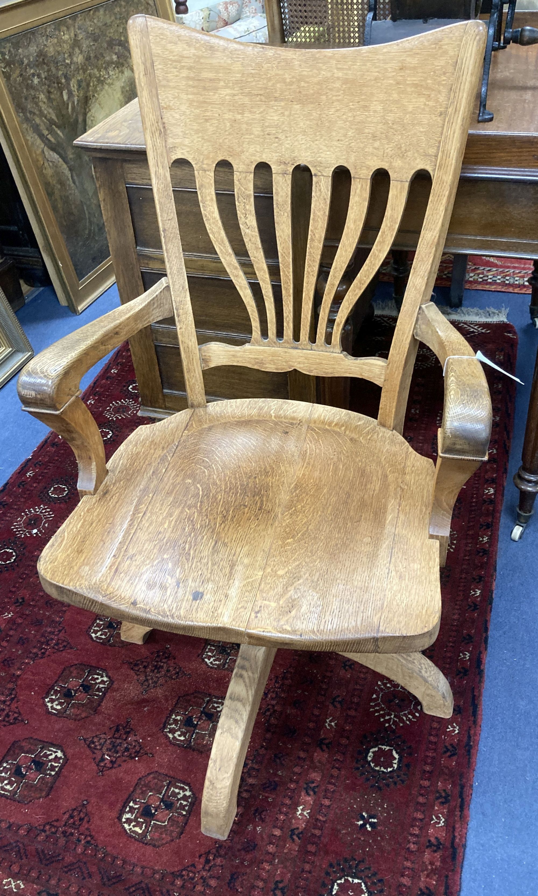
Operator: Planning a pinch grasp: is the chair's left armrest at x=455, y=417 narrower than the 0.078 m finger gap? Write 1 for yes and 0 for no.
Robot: 1
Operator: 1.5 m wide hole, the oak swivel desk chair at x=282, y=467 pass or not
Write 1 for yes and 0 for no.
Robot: 1
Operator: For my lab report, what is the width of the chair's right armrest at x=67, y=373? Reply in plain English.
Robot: The chair's right armrest at x=67, y=373 is roughly 0.07 m across.
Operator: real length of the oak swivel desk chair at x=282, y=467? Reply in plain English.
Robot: In the real world, the longest dimension of the oak swivel desk chair at x=282, y=467 is about 1.08 m.
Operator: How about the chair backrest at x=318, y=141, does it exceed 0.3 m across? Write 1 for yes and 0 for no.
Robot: 1
